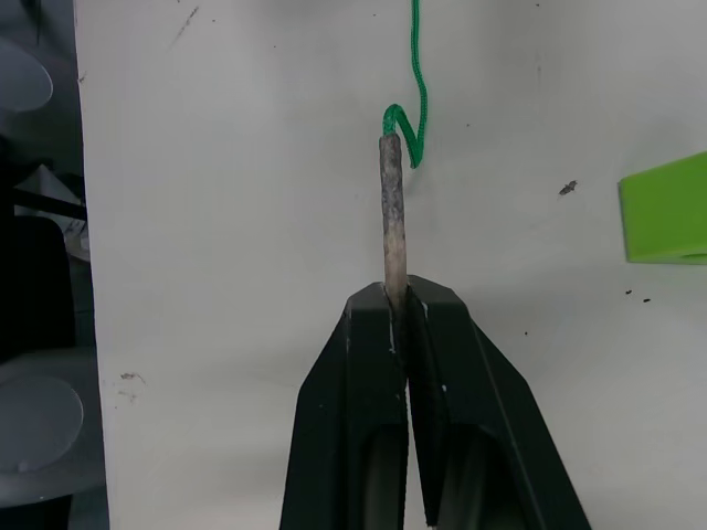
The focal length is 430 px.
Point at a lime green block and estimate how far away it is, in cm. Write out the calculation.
Pixel: (664, 199)
Endpoints: (663, 166), (663, 262)
Size in the image = 262 - 166 = 96 px
Actual size ~ 3.1 cm
Depth = focal length * actual size / size in the image = 430 * 3.1 / 96 = 13.9 cm
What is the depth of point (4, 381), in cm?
24.9
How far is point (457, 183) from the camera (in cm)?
14.7
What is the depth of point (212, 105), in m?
0.156
